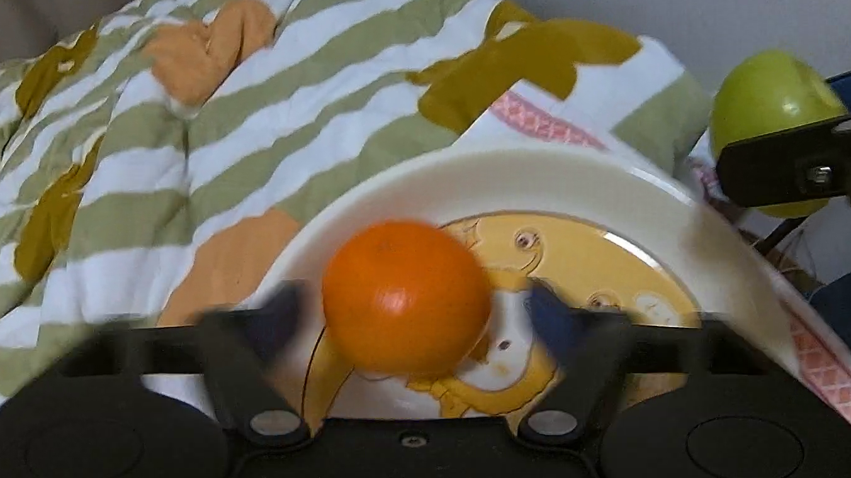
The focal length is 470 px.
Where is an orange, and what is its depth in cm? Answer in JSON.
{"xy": [406, 297], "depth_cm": 13.4}
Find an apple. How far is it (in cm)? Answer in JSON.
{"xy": [768, 102], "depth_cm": 10.2}
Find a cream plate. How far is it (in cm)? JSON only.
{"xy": [542, 165], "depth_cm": 19.1}
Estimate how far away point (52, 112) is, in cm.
63.6
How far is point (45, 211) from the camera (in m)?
0.470
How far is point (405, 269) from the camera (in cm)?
13.8
